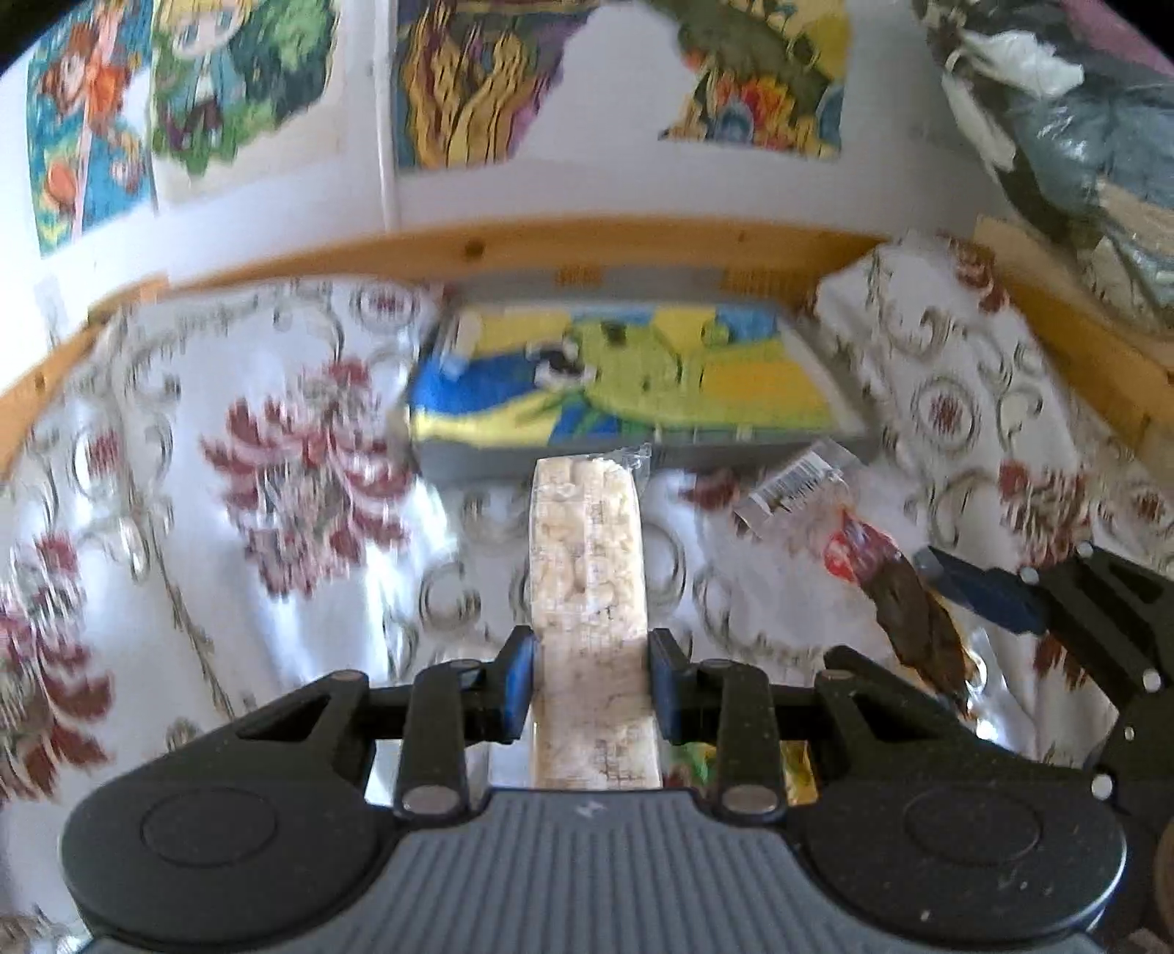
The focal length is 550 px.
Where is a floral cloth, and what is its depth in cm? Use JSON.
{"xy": [213, 528], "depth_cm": 27.4}
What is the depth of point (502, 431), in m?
0.412
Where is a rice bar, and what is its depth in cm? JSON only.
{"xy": [593, 704], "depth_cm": 13.2}
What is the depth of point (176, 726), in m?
0.226
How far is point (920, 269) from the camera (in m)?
0.430
